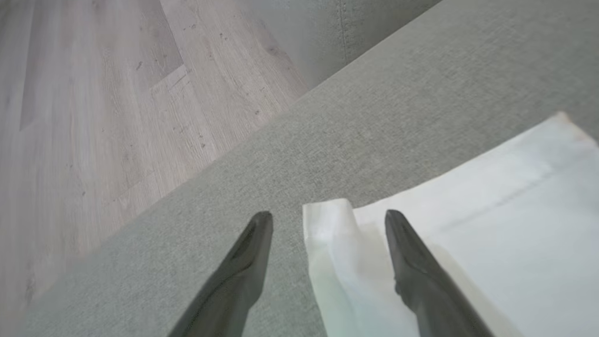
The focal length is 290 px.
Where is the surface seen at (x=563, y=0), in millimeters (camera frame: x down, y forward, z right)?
(-94, 148, 145)

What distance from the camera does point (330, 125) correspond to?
17.6cm

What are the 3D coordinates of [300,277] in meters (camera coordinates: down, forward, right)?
(0.053, 0.136, 0.000)

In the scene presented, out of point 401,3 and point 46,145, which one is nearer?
point 401,3

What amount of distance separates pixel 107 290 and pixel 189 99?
2.372 feet

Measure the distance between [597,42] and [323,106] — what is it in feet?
0.476

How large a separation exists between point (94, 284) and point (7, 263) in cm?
98.4

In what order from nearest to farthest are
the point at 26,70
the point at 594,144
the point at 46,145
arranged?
1. the point at 594,144
2. the point at 46,145
3. the point at 26,70

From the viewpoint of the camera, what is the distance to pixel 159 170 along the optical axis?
0.769 metres

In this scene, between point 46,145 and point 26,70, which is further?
point 26,70

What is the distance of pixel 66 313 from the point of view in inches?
8.08

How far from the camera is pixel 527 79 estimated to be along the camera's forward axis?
0.440ft

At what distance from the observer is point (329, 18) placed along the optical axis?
0.322 meters

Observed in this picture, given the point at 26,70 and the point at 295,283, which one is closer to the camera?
the point at 295,283

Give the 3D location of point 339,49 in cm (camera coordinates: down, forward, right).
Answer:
(-13.5, 33.9, 4.6)

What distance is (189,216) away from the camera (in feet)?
0.636

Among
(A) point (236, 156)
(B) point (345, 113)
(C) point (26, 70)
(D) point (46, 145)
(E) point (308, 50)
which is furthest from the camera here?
(C) point (26, 70)

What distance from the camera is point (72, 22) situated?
1.388 m

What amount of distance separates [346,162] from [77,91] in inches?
50.20

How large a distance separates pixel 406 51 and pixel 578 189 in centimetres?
12.4

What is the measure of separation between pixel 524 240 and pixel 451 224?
2.7 centimetres

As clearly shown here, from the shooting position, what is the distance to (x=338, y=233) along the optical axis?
5.18 inches

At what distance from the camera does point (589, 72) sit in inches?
4.79
